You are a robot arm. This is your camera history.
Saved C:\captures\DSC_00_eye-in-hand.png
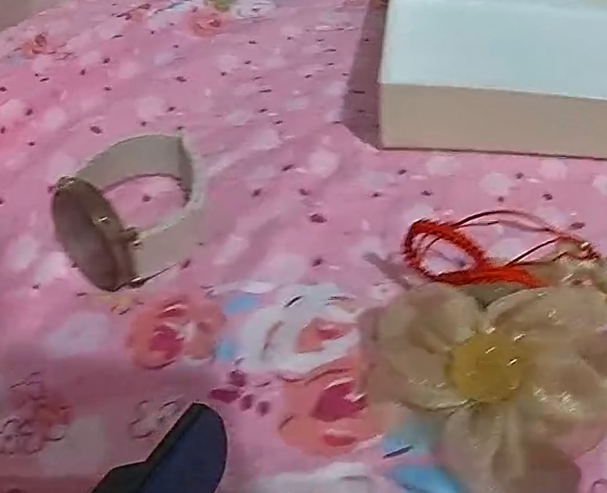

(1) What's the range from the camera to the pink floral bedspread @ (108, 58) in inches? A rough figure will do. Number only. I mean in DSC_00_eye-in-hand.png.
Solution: 14
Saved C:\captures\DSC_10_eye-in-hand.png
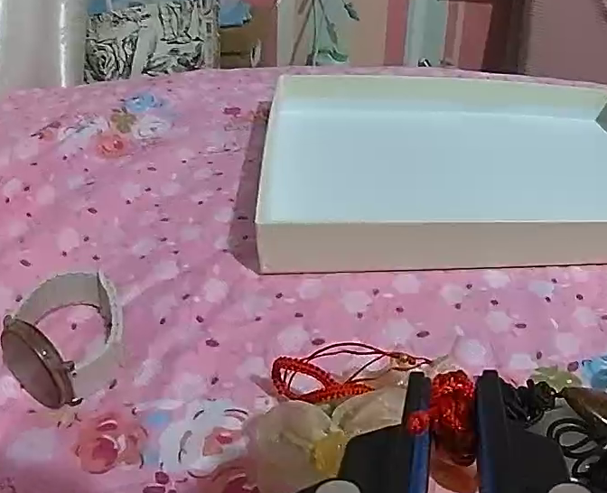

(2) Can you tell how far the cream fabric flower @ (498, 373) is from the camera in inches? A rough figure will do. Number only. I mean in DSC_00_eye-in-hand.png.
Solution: 5
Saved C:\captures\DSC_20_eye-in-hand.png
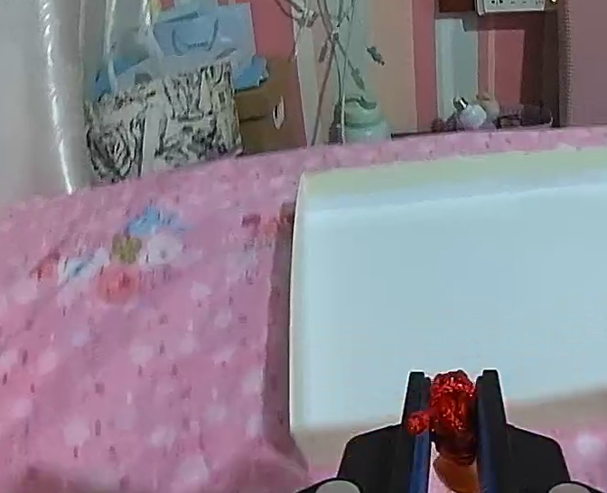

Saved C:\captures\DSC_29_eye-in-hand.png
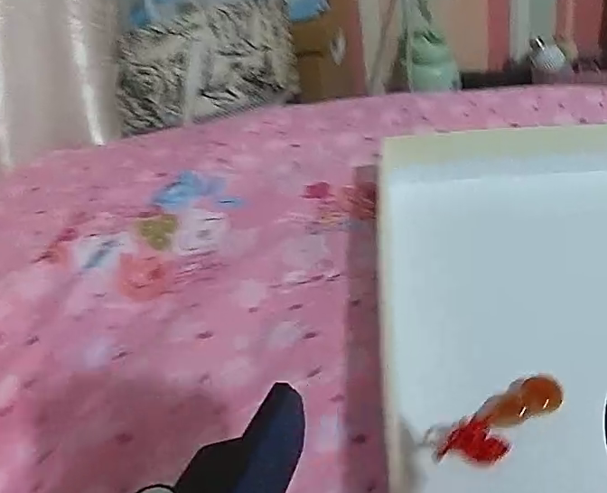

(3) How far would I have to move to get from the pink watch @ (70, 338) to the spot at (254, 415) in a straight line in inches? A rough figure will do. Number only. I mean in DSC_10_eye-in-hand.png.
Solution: 4
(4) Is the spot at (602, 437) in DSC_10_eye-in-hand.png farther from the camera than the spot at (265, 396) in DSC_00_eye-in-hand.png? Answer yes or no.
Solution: yes
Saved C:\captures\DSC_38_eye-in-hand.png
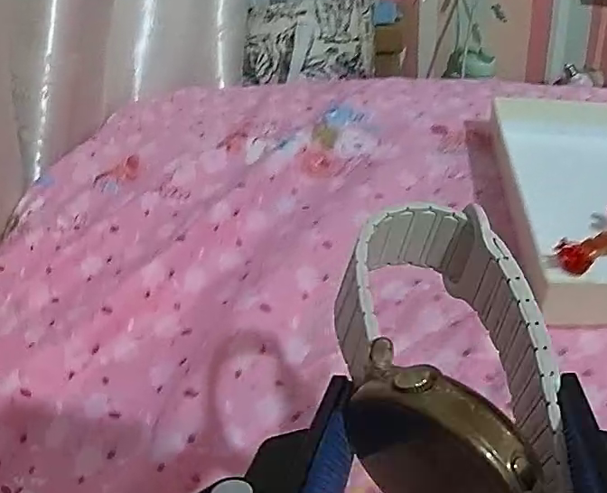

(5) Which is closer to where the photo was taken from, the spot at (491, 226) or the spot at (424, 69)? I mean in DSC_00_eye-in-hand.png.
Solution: spot at (491, 226)
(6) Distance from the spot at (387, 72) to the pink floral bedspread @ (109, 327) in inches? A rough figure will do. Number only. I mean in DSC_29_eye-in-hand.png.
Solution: 35
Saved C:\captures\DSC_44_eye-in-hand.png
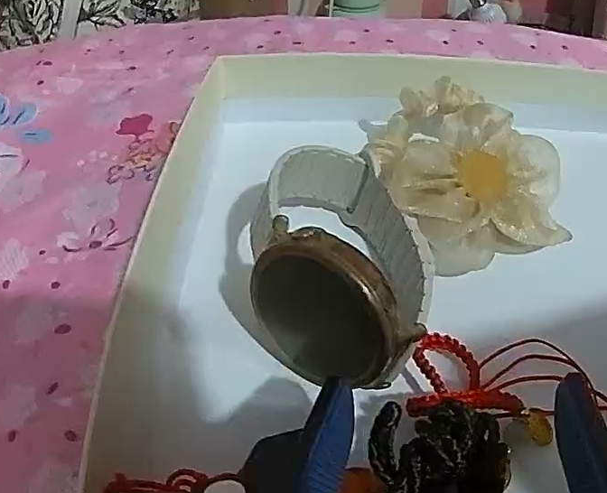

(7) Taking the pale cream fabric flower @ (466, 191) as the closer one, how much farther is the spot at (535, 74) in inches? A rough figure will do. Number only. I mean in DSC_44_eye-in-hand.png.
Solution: 2
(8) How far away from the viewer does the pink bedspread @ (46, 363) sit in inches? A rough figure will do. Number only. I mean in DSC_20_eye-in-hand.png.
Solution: 13
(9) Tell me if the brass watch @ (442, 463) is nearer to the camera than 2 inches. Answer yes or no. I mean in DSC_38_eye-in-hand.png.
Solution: no
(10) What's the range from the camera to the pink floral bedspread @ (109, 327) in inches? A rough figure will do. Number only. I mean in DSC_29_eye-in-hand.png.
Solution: 11
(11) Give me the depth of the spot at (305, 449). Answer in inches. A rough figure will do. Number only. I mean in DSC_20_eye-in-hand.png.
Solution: 9
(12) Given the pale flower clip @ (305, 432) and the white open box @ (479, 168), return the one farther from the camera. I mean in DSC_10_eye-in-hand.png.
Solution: white open box
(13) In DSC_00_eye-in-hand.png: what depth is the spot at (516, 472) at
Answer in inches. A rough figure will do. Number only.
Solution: 5
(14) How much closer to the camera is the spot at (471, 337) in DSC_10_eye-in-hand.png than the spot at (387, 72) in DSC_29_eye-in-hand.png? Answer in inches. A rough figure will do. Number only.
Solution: 31
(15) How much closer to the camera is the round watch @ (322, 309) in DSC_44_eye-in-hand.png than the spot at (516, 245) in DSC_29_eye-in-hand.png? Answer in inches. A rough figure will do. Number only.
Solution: 6
